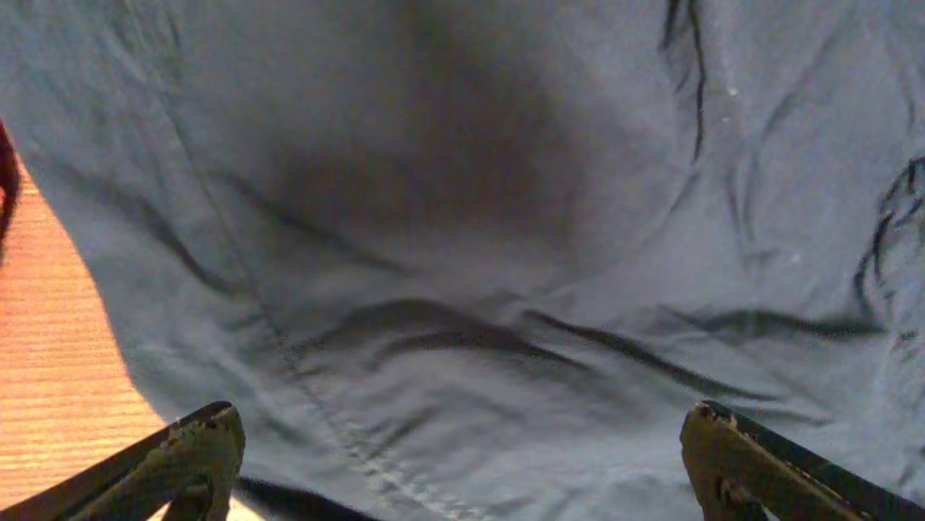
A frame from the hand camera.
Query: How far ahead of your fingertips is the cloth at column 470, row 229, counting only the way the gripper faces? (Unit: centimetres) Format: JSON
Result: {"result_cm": 10.7}
